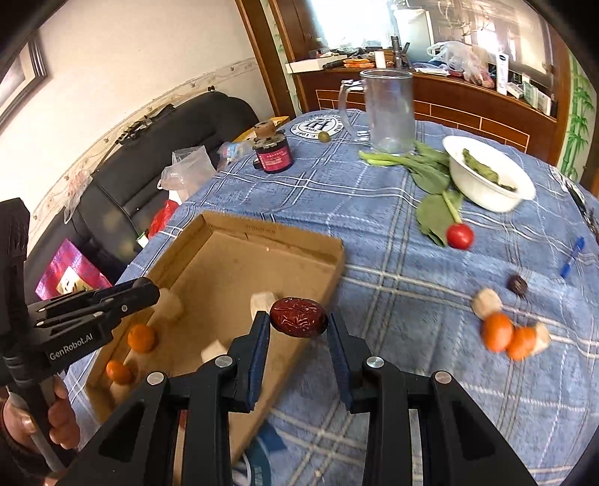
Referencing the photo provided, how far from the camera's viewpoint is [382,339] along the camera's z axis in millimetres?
177

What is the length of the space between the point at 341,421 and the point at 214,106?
1.318 meters

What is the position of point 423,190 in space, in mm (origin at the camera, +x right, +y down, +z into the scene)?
(175, -92, 272)

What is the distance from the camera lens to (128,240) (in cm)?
84.8

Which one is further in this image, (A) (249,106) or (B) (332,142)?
(A) (249,106)

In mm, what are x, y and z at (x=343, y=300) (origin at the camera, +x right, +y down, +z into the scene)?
(45, 40, 209)

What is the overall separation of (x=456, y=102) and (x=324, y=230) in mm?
761

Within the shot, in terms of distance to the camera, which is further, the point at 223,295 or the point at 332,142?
the point at 332,142

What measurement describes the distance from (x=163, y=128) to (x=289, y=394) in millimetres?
1194

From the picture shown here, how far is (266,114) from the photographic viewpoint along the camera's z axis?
1336mm

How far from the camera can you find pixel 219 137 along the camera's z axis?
1027 mm

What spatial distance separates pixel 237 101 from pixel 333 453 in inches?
56.21

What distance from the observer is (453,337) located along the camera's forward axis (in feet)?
0.512

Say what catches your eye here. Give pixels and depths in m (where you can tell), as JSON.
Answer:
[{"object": "red tomato", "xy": [459, 236], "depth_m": 0.193}, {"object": "glass mug", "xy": [389, 112]}, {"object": "blue pen", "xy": [571, 258]}, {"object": "dark fruit", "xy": [517, 285]}, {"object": "red date", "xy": [298, 322], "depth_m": 0.111}, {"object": "white bowl", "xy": [487, 187], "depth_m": 0.192}]

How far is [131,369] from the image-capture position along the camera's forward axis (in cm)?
20.2

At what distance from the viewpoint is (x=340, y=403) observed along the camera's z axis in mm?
152

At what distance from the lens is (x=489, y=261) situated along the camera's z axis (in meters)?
0.179

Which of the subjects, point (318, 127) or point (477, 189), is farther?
point (318, 127)
